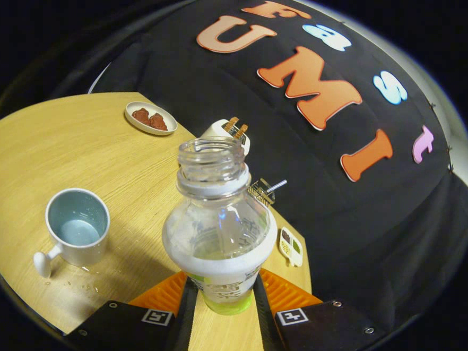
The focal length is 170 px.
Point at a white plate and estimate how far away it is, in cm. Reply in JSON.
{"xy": [135, 105], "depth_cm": 48.9}
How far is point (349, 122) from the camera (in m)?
0.488
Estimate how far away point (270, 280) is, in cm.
11.6
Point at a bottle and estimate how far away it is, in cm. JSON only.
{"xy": [219, 229], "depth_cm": 7.7}
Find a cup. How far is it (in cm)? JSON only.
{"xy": [83, 247], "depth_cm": 14.0}
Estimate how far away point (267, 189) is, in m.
0.576
